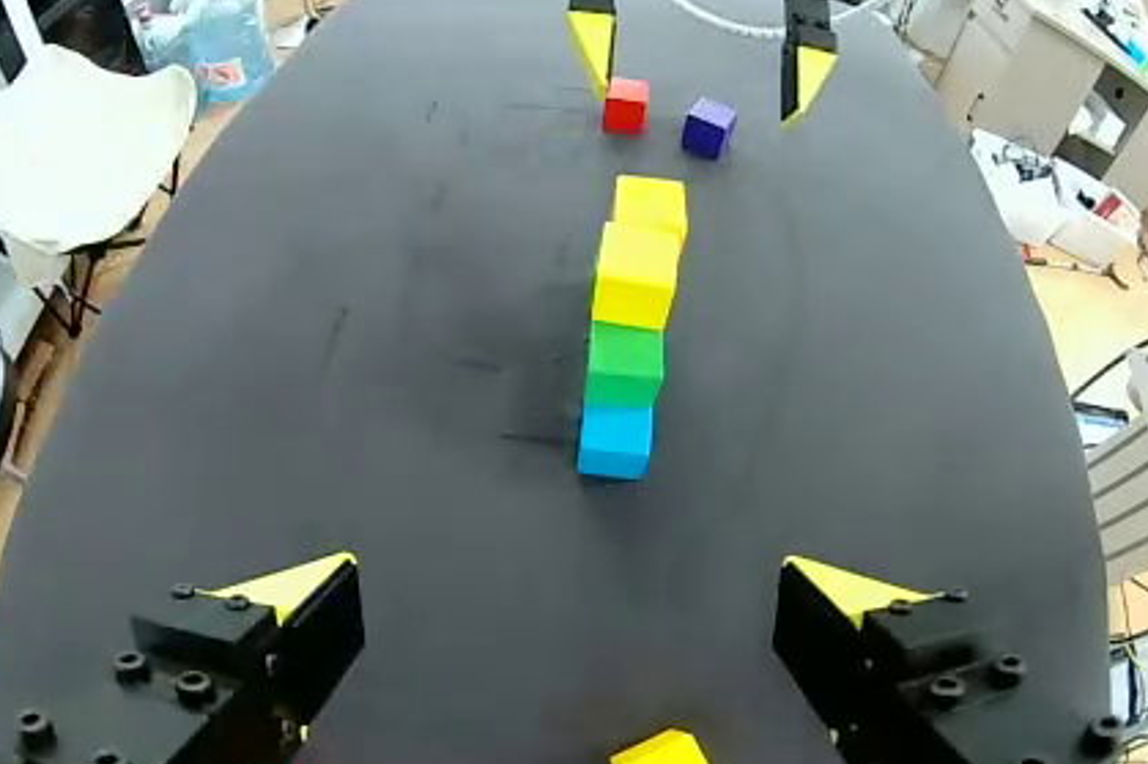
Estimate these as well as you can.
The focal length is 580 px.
[request] Along the camera's depth axis, is the green cube at pixel (628, 368) closer or farther than the purple cube at pixel (708, 130)? Answer in JSON.
[reply] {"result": "closer"}
[request] Relative to the solid red cube at pixel (628, 94), is the green cube at pixel (628, 368) up or down in the image? Answer in JSON.
[reply] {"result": "down"}
[request] Tell me the move, in the camera's own directions (left/right, up/down, forward/back), that brings the solid red cube at pixel (628, 94) to where the purple cube at pixel (708, 130) is. Report lengths in cm. Positive means left and down and forward. Answer in JSON.
[reply] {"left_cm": -5.6, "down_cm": 2.9, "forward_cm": -0.6}
